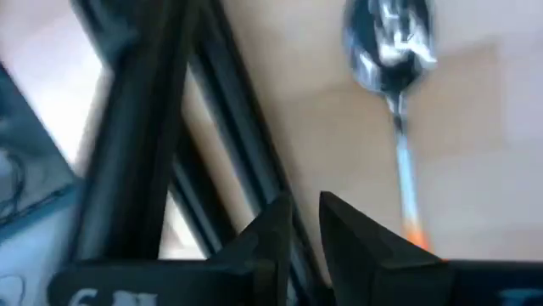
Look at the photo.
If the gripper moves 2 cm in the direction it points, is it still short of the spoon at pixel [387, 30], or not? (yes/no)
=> yes
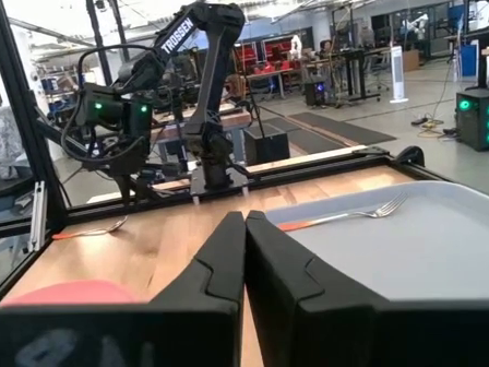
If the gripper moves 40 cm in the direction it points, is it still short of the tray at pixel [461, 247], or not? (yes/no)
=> no
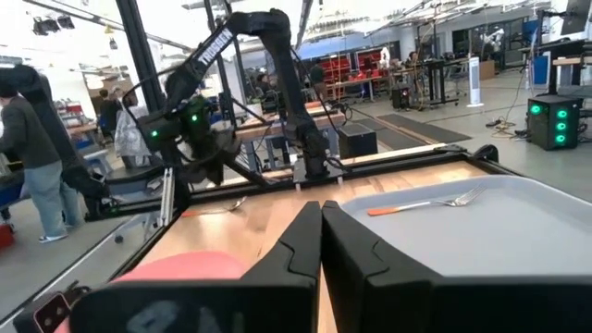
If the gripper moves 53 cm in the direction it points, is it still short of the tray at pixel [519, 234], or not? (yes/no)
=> no
